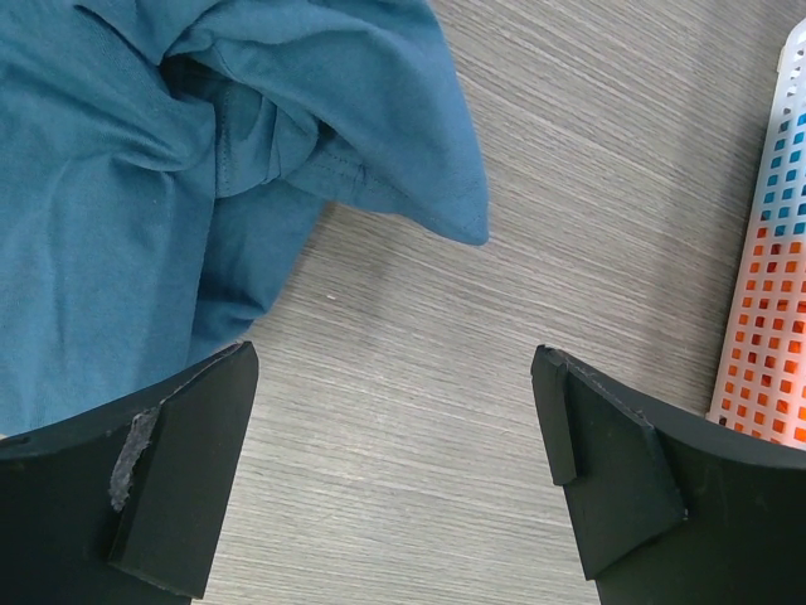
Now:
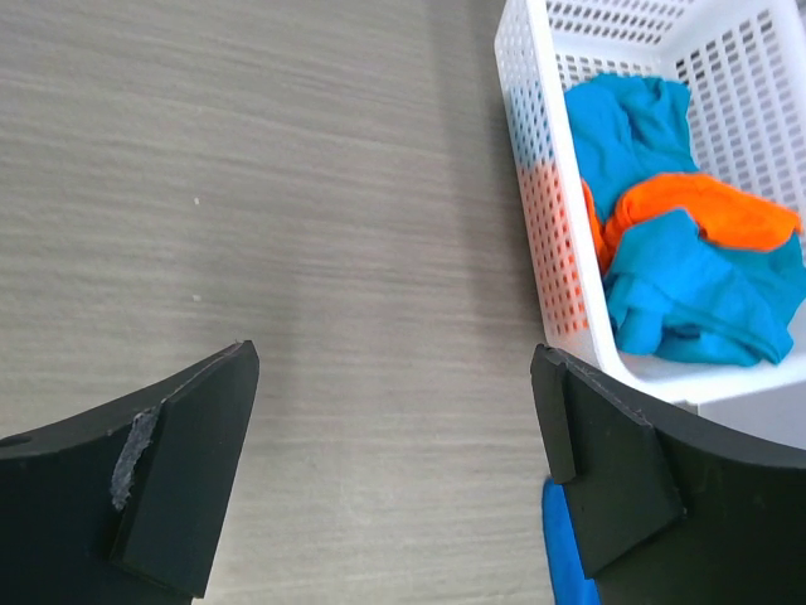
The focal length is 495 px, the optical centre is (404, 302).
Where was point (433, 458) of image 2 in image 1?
[535, 536]
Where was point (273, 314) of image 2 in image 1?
[412, 336]
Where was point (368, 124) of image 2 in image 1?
[591, 114]
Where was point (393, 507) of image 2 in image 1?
[477, 576]
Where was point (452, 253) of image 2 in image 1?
[634, 309]
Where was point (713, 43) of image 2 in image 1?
out of view
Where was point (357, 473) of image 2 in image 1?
[450, 533]
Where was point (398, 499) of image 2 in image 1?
[484, 570]
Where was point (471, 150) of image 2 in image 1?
[702, 180]
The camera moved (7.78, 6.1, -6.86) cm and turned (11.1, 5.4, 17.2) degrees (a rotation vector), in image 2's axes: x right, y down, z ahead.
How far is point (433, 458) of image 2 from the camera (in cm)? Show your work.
In image 1: (535, 536)
Lens distortion: small
Corrected for the turn = (535, 536) rotated by (-11.1, -5.4, -17.2) degrees = (581, 607)
Parallax in y = 607 - 458 = 149 px
Pixels from centre = 607 - 302 = 305 px
Depth = (focal length * move down - pixels from centre * move ahead) / parallax = (495 * 6.1 - 305 * (-6.86)) / 149 = (3019.5 - (-2092.3)) / 149 = 5111.8 / 149 = 34.3 cm
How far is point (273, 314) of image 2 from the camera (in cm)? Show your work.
In image 1: (412, 336)
Lens distortion: small
Corrected for the turn = (412, 336) rotated by (-11.1, -5.4, -17.2) degrees = (390, 437)
Parallax in y = 437 - 314 = 123 px
Pixels from centre = 437 - 302 = 135 px
Depth = (focal length * move down - pixels from centre * move ahead) / parallax = (495 * 6.1 - 135 * (-6.86)) / 123 = (3019.5 - (-926.1)) / 123 = 3945.6 / 123 = 32.1 cm
